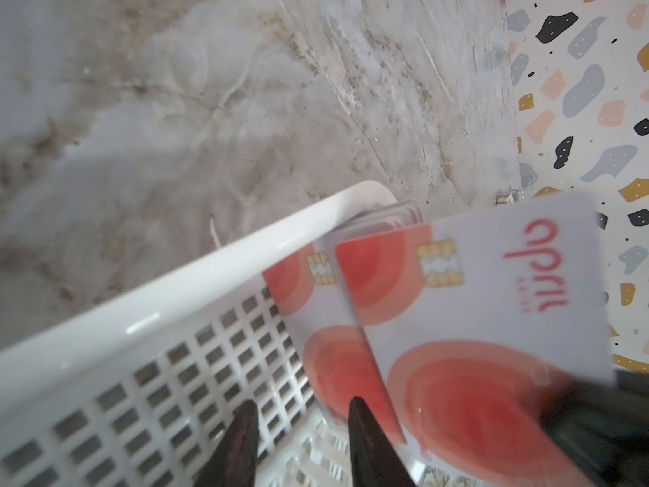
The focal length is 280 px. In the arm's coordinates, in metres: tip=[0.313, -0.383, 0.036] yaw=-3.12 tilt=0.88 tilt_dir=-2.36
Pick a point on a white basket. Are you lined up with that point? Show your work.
White basket: pixel (98, 408)
Going straight down, the gripper lands at: (268, 402)
Error right in the picture ≈ -0.055 m
Error up in the picture ≈ 0.011 m (measured in the arm's xy plane; from this camera angle, the point appears below the landing spot)
Picture right, in the arm's axes = (cos(yaw), sin(yaw)) = (cos(-3.12), sin(-3.12)) = (-1.000, -0.022)
Picture up, in the arm's axes = (-sin(yaw), cos(yaw)) = (0.022, -1.000)
Move = error right × picture right + error up × picture up = -0.055 × (-1.000, -0.022) + 0.011 × (0.022, -1.000) = (0.055, -0.010) m
New position = tip + move = (0.313, -0.383) + (0.055, -0.010) = (0.368, -0.393) m
Length of the move = √(0.055² + (-0.010)²) = 0.056 m
Lined up (within 0.02 m)? 0.056 ≥ 0.02, so no
